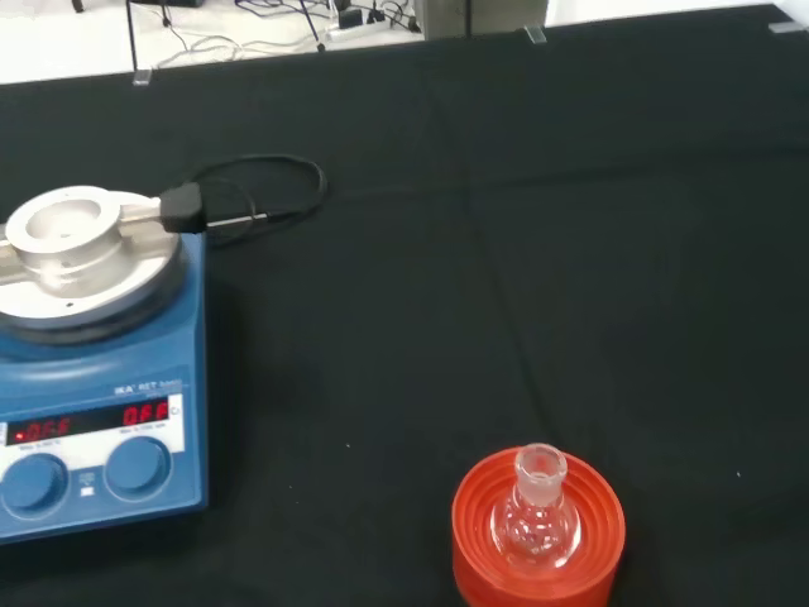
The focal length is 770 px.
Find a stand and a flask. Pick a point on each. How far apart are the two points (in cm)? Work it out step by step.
Stand: at (596, 548), depth ≈ 42.4 cm
Flask: at (539, 521), depth ≈ 42.0 cm
Offset across the image ≈ 3.5 cm
Depth offset = 42.4 − 42.0 = 0.4 cm
Total distance = √(offset across the image² + depth offset²) = √(3.5² + 0.4²) = 3.5 cm
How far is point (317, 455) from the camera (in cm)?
52.7
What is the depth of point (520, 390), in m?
0.563
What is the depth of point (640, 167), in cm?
76.8
